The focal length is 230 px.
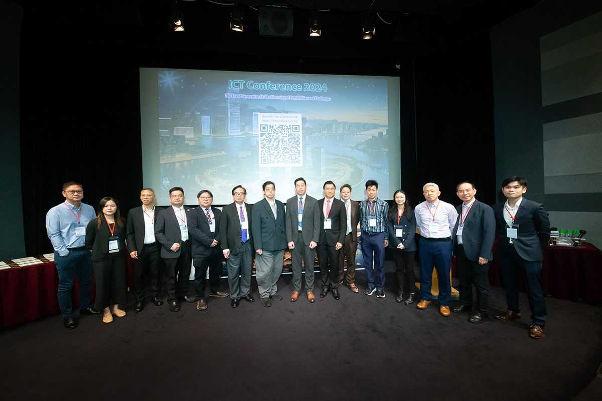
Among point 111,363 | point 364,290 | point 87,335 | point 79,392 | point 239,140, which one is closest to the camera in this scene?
point 79,392

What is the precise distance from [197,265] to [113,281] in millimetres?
956

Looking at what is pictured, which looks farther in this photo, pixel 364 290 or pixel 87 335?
pixel 364 290

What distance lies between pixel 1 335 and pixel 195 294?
201 cm

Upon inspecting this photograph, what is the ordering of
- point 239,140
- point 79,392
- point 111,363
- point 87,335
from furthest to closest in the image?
point 239,140
point 87,335
point 111,363
point 79,392

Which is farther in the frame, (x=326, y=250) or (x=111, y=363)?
(x=326, y=250)

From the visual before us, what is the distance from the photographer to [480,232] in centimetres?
264

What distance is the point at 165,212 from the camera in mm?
3117

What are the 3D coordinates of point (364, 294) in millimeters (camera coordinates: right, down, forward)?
(992, 1458, 3568)

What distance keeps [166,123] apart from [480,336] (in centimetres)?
557

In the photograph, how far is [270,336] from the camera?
2.50 meters

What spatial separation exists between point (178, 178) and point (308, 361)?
3759mm

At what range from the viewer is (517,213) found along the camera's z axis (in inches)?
95.6

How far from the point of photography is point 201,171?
4.39 m

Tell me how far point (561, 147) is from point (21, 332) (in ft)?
27.1

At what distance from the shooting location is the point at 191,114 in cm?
431

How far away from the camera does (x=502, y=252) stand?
259cm

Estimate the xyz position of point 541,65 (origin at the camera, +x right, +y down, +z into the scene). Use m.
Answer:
(4.41, -2.47, 4.21)

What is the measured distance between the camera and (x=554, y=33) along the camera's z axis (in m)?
4.04

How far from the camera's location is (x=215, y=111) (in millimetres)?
4359

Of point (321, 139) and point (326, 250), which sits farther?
point (321, 139)

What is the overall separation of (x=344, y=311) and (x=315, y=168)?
2697mm

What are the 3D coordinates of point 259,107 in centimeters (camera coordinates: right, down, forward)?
(-80, -181, 446)
